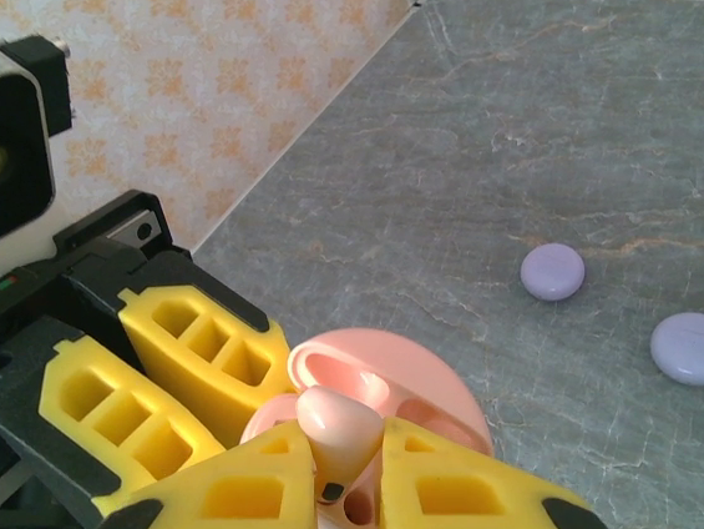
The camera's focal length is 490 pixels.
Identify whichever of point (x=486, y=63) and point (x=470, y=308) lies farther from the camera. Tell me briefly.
Probably point (x=486, y=63).
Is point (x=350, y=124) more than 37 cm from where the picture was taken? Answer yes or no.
yes
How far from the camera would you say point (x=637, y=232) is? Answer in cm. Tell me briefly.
I'd estimate 40 cm.
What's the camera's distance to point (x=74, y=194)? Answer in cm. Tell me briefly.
Roughly 62 cm from the viewpoint.
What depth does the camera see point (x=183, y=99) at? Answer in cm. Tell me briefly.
The camera is 65 cm from point (x=183, y=99).
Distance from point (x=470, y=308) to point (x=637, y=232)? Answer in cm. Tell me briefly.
Just about 15 cm.
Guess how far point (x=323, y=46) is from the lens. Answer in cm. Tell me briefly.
It's about 74 cm away.
